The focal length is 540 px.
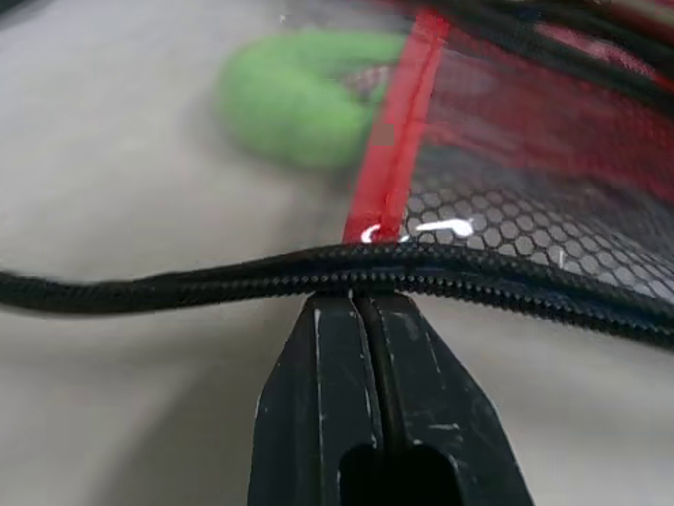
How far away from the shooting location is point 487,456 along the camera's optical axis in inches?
2.46

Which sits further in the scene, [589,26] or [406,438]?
[589,26]

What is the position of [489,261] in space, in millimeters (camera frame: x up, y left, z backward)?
(-2, -24, -87)

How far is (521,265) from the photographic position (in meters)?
0.09

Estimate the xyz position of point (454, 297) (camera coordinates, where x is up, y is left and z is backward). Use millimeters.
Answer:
(-7, -19, -86)

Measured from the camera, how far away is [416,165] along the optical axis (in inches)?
4.45

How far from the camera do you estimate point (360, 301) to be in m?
0.08

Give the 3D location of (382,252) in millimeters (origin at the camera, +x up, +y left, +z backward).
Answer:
(0, -7, -86)

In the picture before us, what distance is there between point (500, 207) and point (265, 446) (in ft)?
0.24

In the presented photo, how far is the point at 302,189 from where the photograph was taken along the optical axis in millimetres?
131

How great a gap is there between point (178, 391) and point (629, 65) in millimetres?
160

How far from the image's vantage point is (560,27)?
17.2 centimetres

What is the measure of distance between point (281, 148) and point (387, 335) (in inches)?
2.99

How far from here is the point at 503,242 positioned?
4.05 inches

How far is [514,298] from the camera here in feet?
0.28

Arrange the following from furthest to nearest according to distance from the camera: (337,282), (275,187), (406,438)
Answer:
(275,187), (337,282), (406,438)

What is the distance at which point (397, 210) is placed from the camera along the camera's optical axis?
0.318 ft

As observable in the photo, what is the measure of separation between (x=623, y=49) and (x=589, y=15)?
0.057 ft

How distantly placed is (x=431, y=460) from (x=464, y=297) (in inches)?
1.24

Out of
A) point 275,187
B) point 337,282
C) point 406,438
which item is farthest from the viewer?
point 275,187

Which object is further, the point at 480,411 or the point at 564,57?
the point at 564,57
